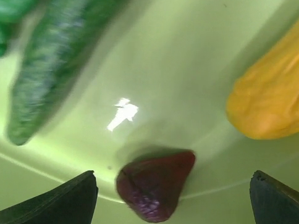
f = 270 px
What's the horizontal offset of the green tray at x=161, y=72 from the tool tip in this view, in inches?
The left-right offset of the green tray at x=161, y=72 with respect to the end effector is 0.3 inches left.
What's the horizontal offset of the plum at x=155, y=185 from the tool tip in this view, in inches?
The left-right offset of the plum at x=155, y=185 with respect to the end effector is 0.5 inches left.
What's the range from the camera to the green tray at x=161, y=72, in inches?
The z-distance from the camera to the green tray at x=161, y=72 is 6.6 inches.
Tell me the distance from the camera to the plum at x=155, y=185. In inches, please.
From the viewpoint of this photo, the plum at x=155, y=185 is 7.4 inches away.
